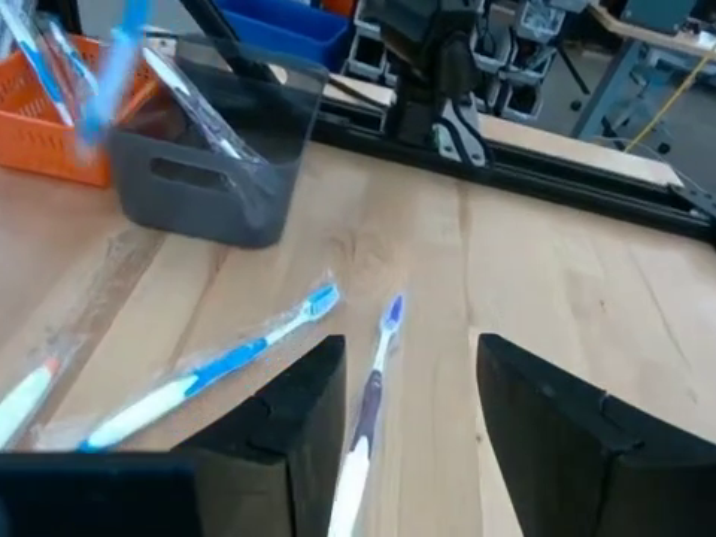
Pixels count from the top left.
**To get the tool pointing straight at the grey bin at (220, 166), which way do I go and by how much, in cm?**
left by 10.6 centimetres, up by 1.0 centimetres

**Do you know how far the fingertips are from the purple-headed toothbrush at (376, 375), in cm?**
around 20.7 centimetres

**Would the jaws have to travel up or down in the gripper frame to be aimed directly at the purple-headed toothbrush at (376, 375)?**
down

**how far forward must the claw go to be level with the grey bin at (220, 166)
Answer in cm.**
around 22.3 centimetres

